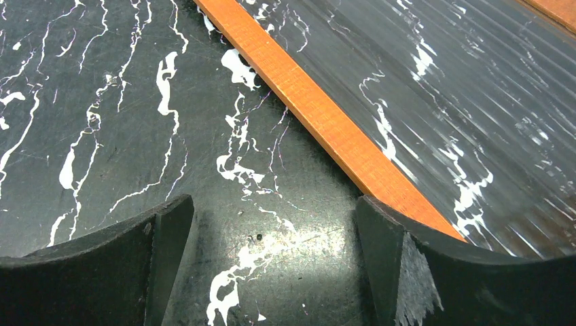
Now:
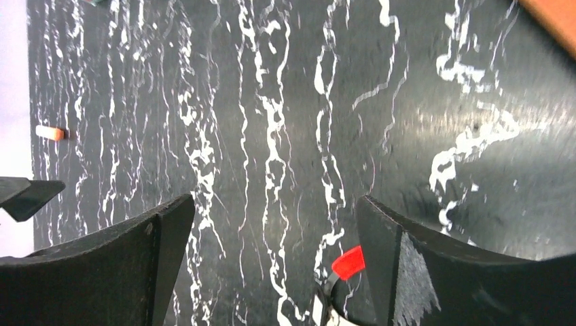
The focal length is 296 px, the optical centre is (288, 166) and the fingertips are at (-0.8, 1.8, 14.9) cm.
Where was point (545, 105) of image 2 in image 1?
[320, 213]
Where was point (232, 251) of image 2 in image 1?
out of view
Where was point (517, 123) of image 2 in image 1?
[299, 232]
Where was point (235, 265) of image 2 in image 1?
out of view
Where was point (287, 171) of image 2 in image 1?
out of view
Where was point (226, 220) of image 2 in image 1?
out of view
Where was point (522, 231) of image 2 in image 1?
out of view
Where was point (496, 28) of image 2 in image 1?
[271, 133]
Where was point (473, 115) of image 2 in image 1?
[255, 222]
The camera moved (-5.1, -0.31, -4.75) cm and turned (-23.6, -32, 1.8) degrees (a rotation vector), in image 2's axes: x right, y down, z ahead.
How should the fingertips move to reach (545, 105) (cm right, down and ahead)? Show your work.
Match in image 1: (320, 213)
Lens distortion: small
With the camera's turn undone = (320, 213) rotated by (23.6, 32, -1.8) degrees = (527, 76)
Disparity in y = 76 - 105 = -29 px
Pixels from centre = 76 - 166 = -90 px
Depth = (focal length · move down - pixels from centre · move ahead) / disparity = (296 · (-0.31) - (-90) · (-4.75)) / (-29) = (-91.76 - 427.5) / (-29) = -519.26 / (-29) = 17.9 cm
Right of the camera ≈ 15.8 cm
Down from the camera ≈ -3.7 cm
Offset = (right, down, depth) - fingertips = (15.8, -3.7, 17.9) - (-0.8, 1.8, 14.9) = (16.6, -5.5, 3.0) cm
Would closing now pinch that exact spot? no
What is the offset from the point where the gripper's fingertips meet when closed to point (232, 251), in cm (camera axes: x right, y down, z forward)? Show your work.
Match in image 1: out of view, so can't triangulate
Estimated depth ≈ 32.4 cm
Right of the camera = (x - centre x) · depth / focal length = (232 - 288) · 32.4 / 296 = -6.1 cm
Down from the camera = (y - centre y) · depth / focal length = (251 - 166) · 32.4 / 296 = 9.3 cm
Offset = (right, down, depth) - fingertips = (-6.1, 9.3, 32.4) - (-0.8, 1.8, 14.9) = (-5.3, 7.5, 17.5) cm
Would closing now pinch that exact spot? no
